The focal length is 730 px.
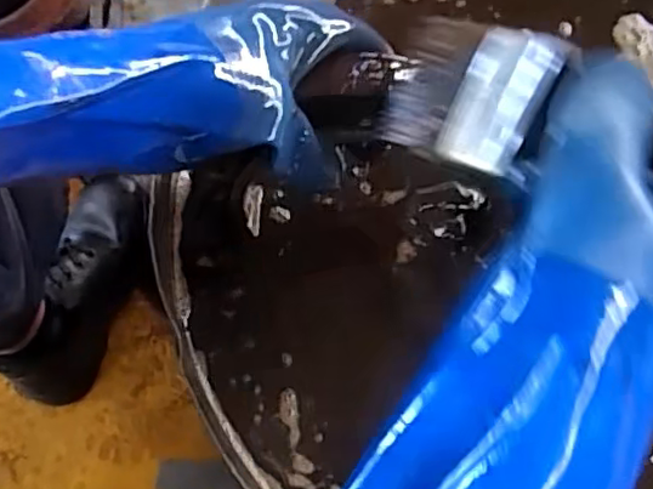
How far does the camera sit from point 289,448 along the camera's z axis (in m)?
0.461

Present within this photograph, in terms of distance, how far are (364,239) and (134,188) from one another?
0.394 meters

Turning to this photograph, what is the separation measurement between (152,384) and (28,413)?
0.137 m

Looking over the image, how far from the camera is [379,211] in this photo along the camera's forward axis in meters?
0.508

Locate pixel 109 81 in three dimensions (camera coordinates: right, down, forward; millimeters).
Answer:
(-92, -69, 318)

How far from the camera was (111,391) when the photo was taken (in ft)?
2.662

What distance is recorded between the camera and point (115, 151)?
36.7 centimetres

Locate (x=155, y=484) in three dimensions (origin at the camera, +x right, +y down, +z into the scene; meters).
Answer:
(-0.183, 0.259, 0.785)

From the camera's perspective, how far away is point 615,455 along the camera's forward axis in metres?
0.240

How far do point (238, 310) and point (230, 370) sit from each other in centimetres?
4.1

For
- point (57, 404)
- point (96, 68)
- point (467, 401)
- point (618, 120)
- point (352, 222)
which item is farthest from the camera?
point (57, 404)

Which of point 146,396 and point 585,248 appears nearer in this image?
point 585,248

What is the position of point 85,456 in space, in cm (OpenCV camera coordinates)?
(-26.0, 23.0, 79.1)

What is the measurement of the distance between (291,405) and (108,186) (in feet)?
1.396

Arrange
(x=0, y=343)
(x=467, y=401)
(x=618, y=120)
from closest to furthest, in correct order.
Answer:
1. (x=467, y=401)
2. (x=618, y=120)
3. (x=0, y=343)

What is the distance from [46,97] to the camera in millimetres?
302

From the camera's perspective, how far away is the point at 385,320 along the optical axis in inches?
18.98

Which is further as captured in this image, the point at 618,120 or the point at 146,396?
the point at 146,396

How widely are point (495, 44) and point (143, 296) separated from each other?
0.595m

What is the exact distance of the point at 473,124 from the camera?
0.329 metres

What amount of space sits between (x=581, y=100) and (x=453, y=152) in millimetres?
63

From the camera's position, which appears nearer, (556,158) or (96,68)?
(556,158)

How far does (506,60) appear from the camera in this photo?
1.082 feet
